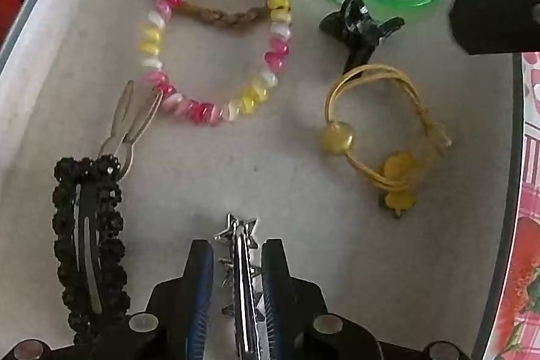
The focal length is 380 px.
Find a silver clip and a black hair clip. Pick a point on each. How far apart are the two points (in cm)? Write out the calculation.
Silver clip: at (124, 135), depth ~ 14.7 cm
Black hair clip: at (351, 24), depth ~ 14.3 cm
Offset across the image ~ 10.2 cm
Depth offset = 14.7 - 14.3 = 0.4 cm
Total distance = sqrt(offset across the image**2 + depth offset**2) = sqrt(10.2**2 + 0.4**2) = 10.2 cm
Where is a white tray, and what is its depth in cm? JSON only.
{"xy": [419, 278], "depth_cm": 13.7}
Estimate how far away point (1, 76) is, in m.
0.131
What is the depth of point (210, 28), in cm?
16.0
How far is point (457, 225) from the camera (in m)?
0.141
